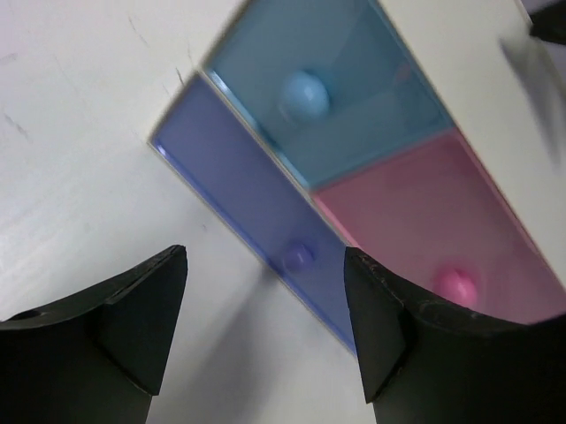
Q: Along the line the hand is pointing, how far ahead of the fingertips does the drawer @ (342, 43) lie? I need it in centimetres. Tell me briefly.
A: Still 3.3 cm.
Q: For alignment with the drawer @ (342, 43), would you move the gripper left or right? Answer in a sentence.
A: I'm going with right.
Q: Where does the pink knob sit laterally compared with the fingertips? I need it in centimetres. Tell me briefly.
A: From here, 8.8 cm right.
